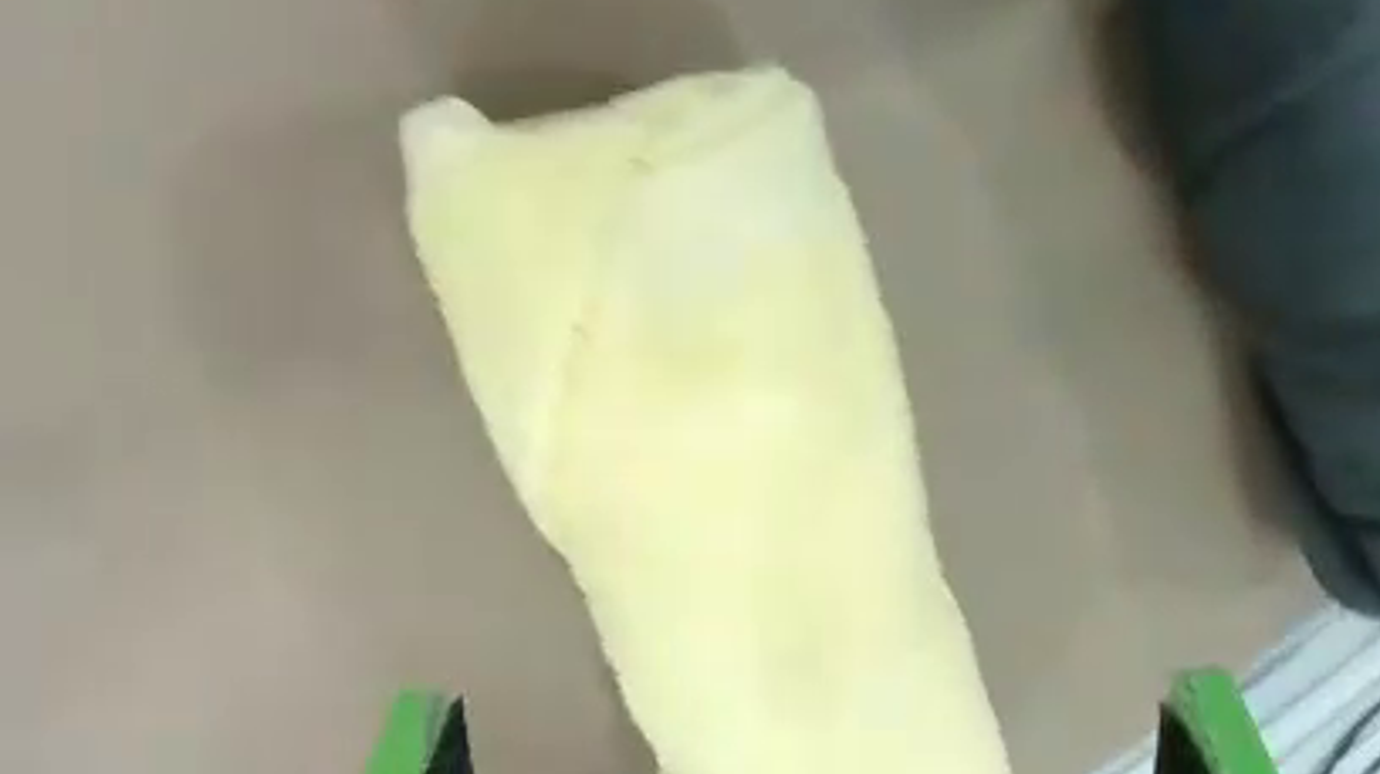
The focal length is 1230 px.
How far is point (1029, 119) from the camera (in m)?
0.29
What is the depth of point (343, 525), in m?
0.26
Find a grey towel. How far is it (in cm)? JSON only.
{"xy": [1341, 218], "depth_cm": 26.2}
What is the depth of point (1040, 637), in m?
0.33
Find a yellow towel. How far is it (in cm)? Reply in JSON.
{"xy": [715, 522], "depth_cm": 21.3}
